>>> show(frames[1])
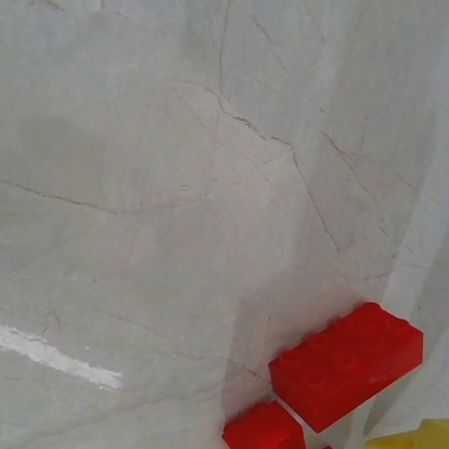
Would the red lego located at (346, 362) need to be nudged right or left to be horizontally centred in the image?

left

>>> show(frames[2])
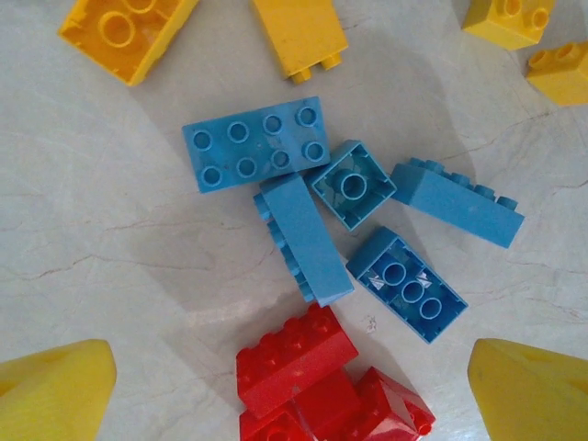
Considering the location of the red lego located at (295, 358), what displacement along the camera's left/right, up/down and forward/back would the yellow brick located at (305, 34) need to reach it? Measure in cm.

left: 0.4 cm / down: 15.2 cm / forward: 2.3 cm

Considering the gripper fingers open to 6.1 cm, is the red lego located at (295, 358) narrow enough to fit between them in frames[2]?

yes

